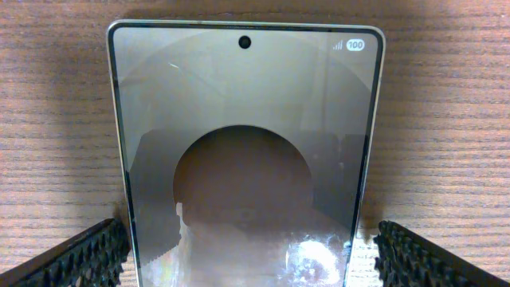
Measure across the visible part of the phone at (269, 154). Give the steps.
Actual size ≈ 8.0 cm
Opposite edges: (120, 152), (368, 156)
Apparent size = sqrt((368 - 120)^2 + (156 - 152)^2) = 248 px
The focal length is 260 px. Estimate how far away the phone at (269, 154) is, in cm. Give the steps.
Distance = focal length * actual size / apparent size = 260 * 8.0 / 248 = 8.4 cm
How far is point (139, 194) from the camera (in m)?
0.086
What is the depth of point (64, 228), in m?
0.096
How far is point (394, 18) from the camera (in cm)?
7.9
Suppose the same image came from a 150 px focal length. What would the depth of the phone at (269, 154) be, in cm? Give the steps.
Distance = focal length * actual size / apparent size = 150 * 8.0 / 248 = 4.8 cm
